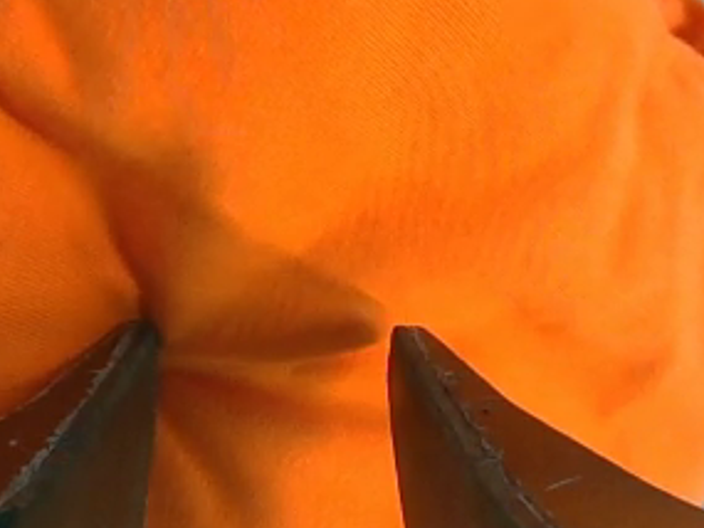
<question>What is the distance between the surface at (435, 122) and the surface at (648, 127), measured point to point, in millimeters?</question>
<answer>49 millimeters</answer>
<question>What is the distance between the surface at (240, 304) and the surface at (30, 149), measured point to point, in millimeters?</question>
<answer>36 millimeters</answer>
<question>What is the distance between the surface at (317, 166) and the surface at (339, 346), measured point to point, in millimeters?</question>
<answer>28 millimeters</answer>
